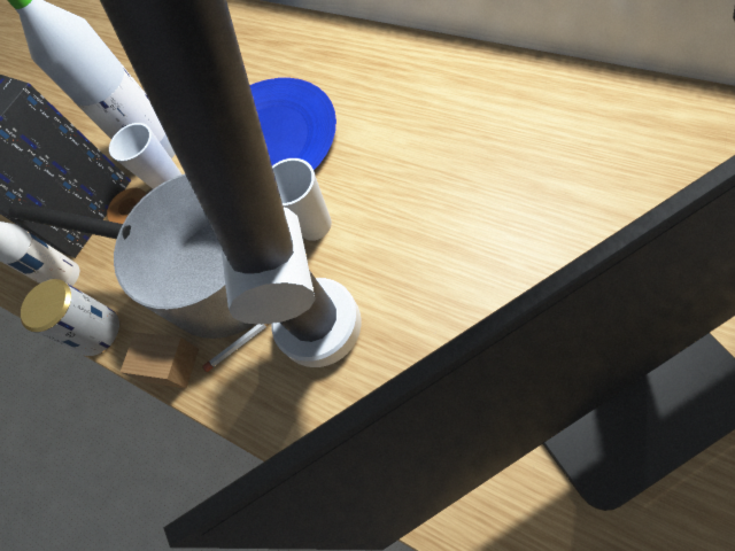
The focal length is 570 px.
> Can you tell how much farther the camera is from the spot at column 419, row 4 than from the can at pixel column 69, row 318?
Around 6.6 inches.
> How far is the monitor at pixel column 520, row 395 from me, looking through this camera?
Around 12.6 inches.
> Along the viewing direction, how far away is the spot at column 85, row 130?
Around 40.4 inches.
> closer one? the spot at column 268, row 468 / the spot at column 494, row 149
The spot at column 268, row 468.
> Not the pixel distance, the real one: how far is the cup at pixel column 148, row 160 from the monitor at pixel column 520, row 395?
Around 27.0 inches.
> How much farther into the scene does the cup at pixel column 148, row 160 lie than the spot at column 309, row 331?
Around 6.0 inches.
